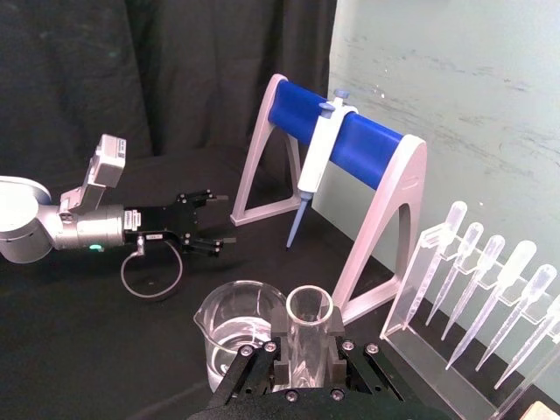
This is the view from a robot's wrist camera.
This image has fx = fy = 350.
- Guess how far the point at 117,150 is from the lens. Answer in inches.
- 14.0 inches.
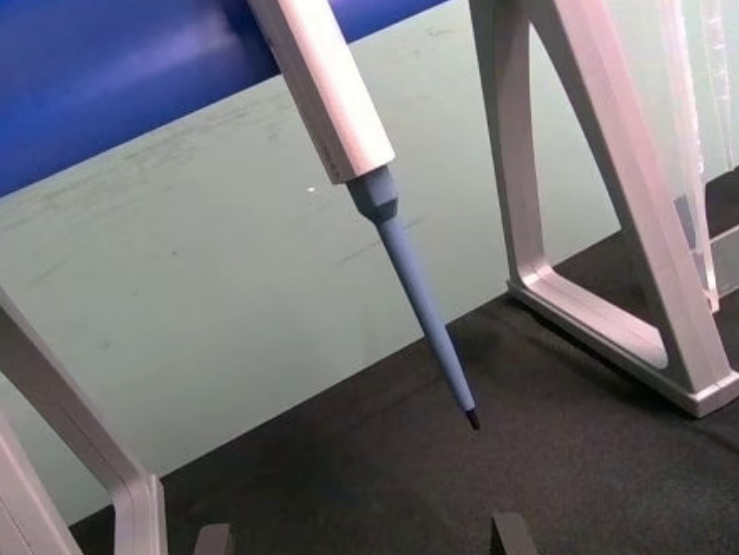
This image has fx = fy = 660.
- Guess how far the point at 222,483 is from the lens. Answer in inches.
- 14.6 inches.
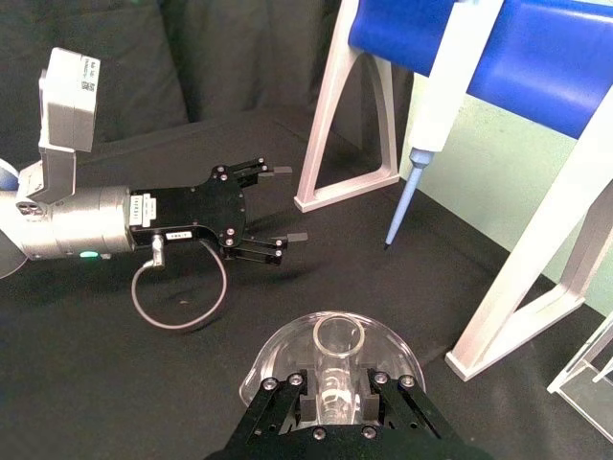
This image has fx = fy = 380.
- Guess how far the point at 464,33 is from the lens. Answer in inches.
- 10.0 inches.
